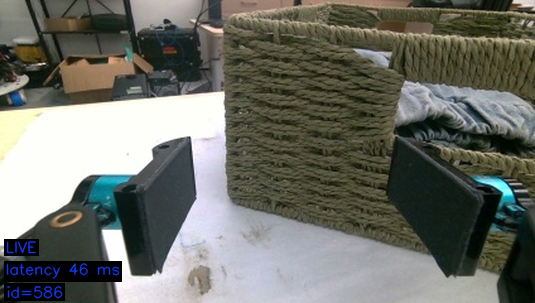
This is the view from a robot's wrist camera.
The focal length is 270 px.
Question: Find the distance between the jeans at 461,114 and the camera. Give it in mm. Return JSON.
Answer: {"answer_mm": 205}

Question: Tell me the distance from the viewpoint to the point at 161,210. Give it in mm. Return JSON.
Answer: {"answer_mm": 74}

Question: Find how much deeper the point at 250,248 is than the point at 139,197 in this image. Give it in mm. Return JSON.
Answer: {"answer_mm": 104}

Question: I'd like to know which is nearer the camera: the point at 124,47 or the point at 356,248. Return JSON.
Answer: {"answer": "point at 356,248"}

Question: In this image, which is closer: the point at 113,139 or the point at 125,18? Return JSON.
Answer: {"answer": "point at 113,139"}

